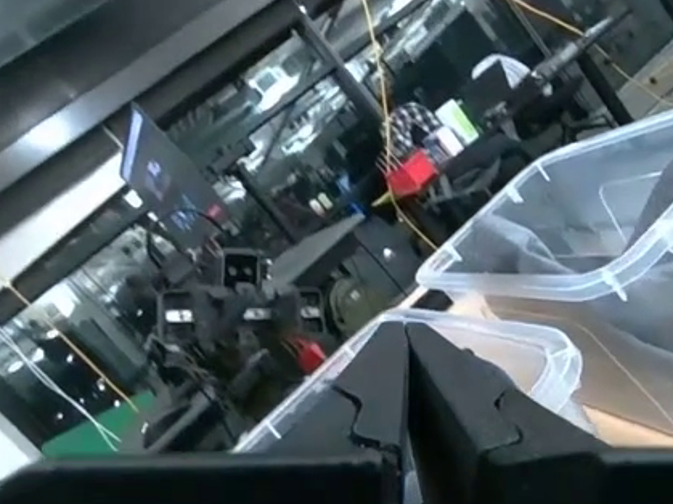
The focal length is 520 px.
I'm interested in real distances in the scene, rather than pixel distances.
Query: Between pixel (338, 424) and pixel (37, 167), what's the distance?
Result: 4.26 m
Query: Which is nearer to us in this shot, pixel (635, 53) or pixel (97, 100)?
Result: Pixel (97, 100)
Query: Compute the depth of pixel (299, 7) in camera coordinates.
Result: 3.95 m
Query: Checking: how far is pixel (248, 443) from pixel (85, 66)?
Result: 3.95 m
